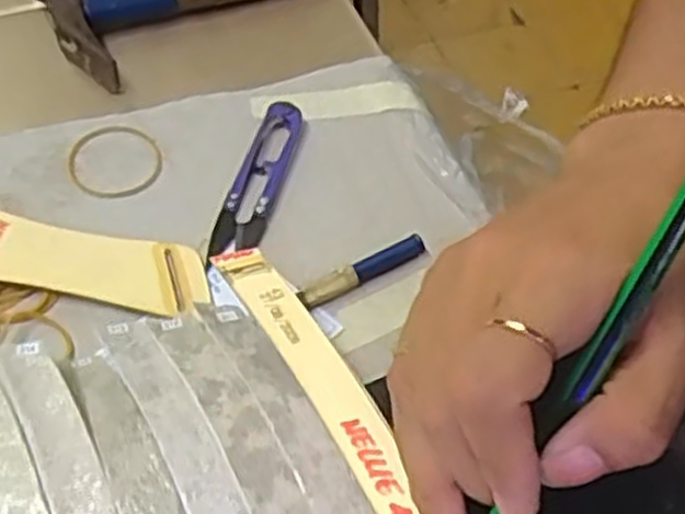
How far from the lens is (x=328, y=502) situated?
27.5cm

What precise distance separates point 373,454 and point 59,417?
0.341ft

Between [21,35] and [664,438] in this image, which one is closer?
[664,438]

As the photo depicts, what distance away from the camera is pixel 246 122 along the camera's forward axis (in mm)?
438

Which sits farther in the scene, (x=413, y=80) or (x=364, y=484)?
(x=413, y=80)

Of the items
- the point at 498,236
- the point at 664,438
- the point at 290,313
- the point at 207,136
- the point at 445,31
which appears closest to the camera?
the point at 664,438

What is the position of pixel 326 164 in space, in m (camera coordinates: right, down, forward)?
(-0.008, -0.044, 0.421)

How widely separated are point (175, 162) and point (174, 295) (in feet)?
0.26

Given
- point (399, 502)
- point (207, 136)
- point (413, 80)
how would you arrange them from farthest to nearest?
point (413, 80) → point (207, 136) → point (399, 502)

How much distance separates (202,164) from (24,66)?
12.2 centimetres

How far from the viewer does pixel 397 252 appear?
15.30 inches

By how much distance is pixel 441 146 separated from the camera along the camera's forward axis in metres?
0.44

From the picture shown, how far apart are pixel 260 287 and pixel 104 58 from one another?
18.1cm

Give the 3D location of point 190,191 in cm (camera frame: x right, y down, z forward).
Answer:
(-7.1, -3.1, 40.8)

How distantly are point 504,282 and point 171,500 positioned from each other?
124 mm

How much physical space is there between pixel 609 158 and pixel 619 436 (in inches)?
3.93

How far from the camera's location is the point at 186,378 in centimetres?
30.4

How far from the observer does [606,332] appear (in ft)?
0.75

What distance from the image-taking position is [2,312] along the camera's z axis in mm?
357

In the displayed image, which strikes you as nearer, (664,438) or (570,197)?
(664,438)

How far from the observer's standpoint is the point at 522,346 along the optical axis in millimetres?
215

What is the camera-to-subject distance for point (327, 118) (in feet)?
1.45

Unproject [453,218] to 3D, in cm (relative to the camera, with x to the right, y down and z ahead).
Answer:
(5.1, -1.8, 40.7)
